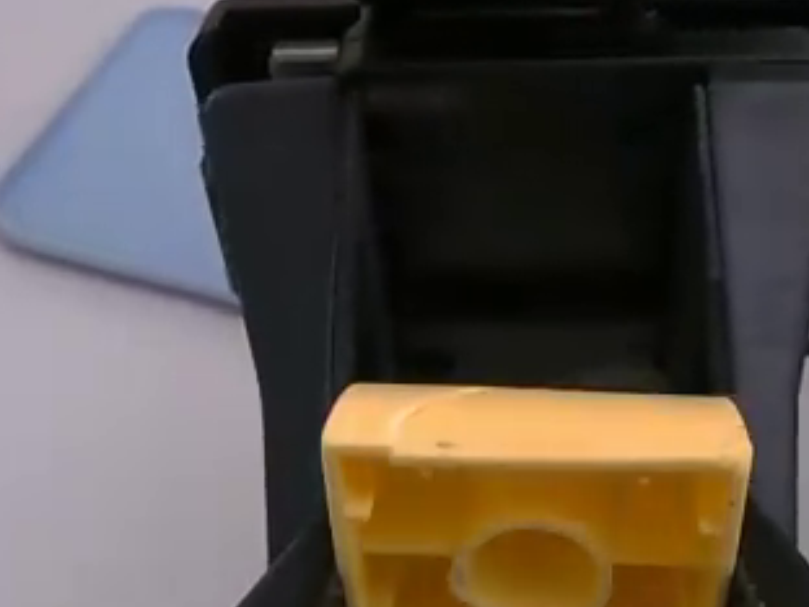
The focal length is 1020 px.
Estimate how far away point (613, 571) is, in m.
0.080
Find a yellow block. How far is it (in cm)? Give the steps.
Location: (540, 538)
Edge pixels: (348, 597), (722, 597)
Apparent size = 722 - 348 = 374 px
Real size: about 3.0 cm
Distance = focal length * real size / apparent size = 1020 * 3.0 / 374 = 8.2 cm
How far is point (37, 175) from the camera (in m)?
0.530
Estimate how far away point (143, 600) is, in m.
0.374
